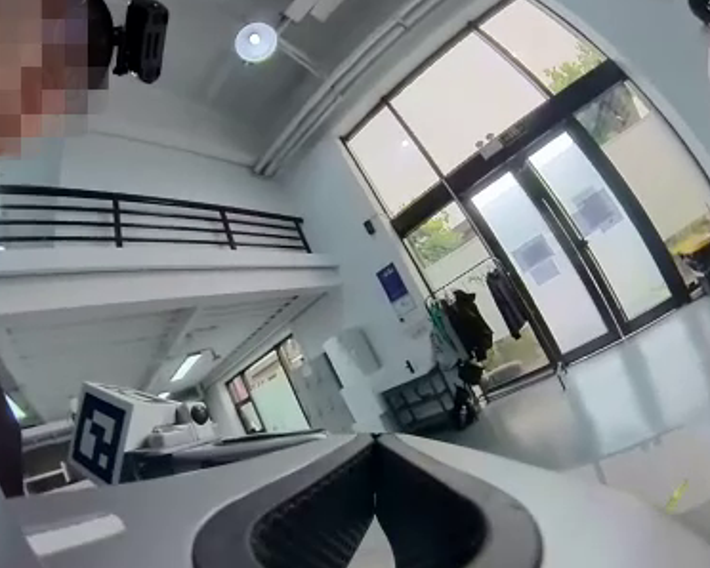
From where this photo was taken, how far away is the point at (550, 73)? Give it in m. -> 2.53
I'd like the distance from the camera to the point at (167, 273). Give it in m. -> 2.34
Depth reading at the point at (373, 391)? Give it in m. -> 3.31
